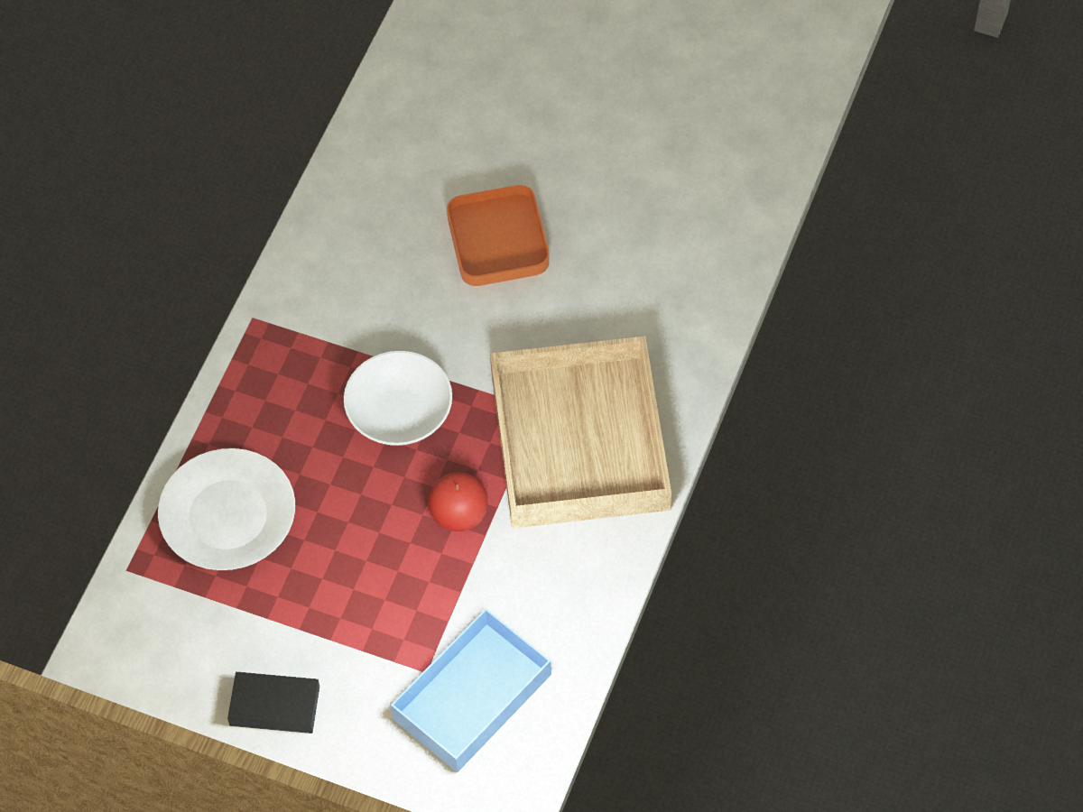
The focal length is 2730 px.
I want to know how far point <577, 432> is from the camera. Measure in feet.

12

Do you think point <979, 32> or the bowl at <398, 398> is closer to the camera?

bowl at <398, 398>

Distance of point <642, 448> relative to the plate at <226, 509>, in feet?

2

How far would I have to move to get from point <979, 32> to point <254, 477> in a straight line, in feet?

7

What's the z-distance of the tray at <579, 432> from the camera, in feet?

12

